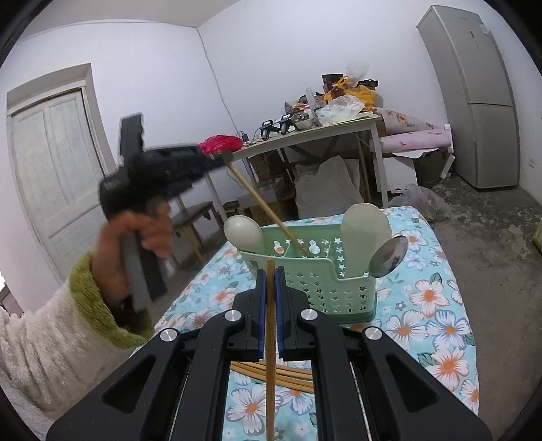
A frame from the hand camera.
| the surface at column 325, row 225 vs the surface at column 186, row 251 nearer | the surface at column 325, row 225 |
| the surface at column 209, row 122 depth value | 7.0 feet |
| depth to the surface at column 258, row 123 | 7.6 feet |
